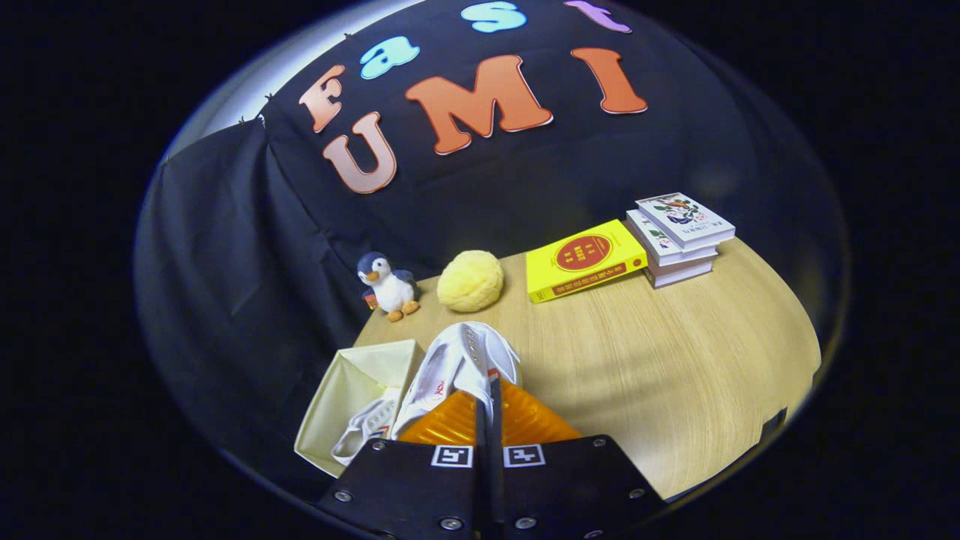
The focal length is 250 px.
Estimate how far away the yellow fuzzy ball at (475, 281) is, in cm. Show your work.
True span ≈ 15.3 cm
Opposite edges: (437, 281), (504, 281)
Span in the image = 504 − 437 = 67 px
Distance from the camera = focal length × true span ÷ span in the image = 250 × 15.3 ÷ 67 = 57.1 cm
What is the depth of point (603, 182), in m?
0.599
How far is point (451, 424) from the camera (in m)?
0.092
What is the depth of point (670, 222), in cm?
42.7
